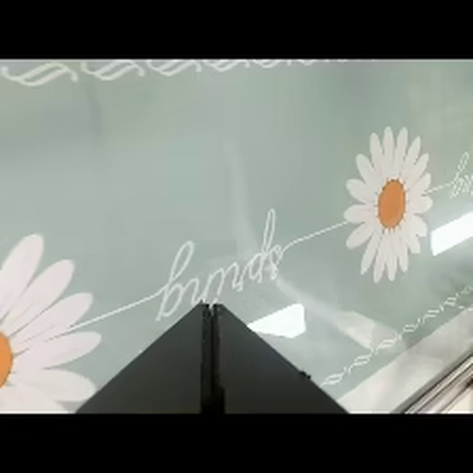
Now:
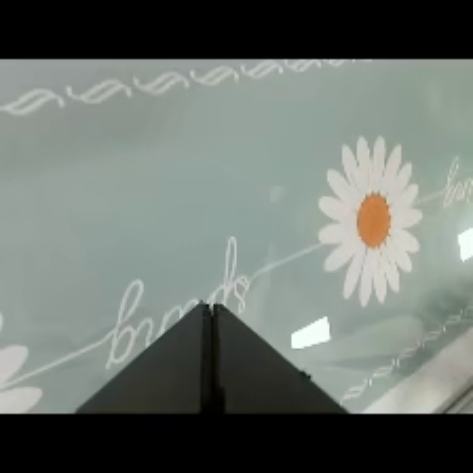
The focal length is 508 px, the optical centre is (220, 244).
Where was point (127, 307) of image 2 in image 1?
[179, 266]
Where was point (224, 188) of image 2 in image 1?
[268, 164]
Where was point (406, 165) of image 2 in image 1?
[424, 155]
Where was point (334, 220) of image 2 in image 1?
[358, 201]
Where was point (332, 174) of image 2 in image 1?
[361, 158]
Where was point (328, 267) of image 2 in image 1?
[349, 244]
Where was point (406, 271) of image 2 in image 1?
[415, 253]
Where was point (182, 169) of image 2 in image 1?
[234, 143]
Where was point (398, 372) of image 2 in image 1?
[400, 344]
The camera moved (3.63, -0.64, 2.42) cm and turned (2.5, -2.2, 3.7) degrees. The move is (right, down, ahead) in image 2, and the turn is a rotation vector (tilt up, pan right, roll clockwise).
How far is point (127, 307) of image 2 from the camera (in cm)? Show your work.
In image 1: (179, 266)
Lens distortion: small
Corrected for the turn = (179, 266) rotated by (-2.5, 2.2, -3.7) degrees = (201, 290)
Shift in x = 201 - 127 = 74 px
Pixels from centre = 201 - 220 = -19 px
Depth = (focal length * move right - pixels from centre * move ahead) / shift = (508 * 3.63 - (-19) * 2.42) / 74 = (1844.04 - (-45.98)) / 74 = 1890.02 / 74 = 25.5 cm
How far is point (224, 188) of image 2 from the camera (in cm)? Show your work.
In image 1: (268, 164)
Lens distortion: small
Corrected for the turn = (268, 164) rotated by (-2.5, 2.2, -3.7) degrees = (283, 183)
Shift in x = 283 - 224 = 59 px
Pixels from centre = 283 - 220 = 63 px
Depth = (focal length * move right - pixels from centre * move ahead) / shift = (508 * 3.63 - 63 * 2.42) / 59 = (1844.04 - 152.46) / 59 = 1691.58 / 59 = 28.7 cm
